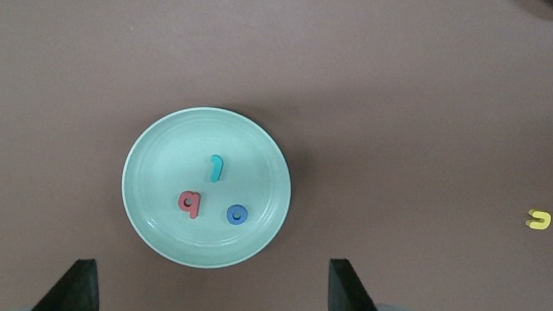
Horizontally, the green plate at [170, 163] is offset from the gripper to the left.
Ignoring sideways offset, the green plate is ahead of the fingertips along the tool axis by 308 millimeters.
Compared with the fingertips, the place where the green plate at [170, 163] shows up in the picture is higher.
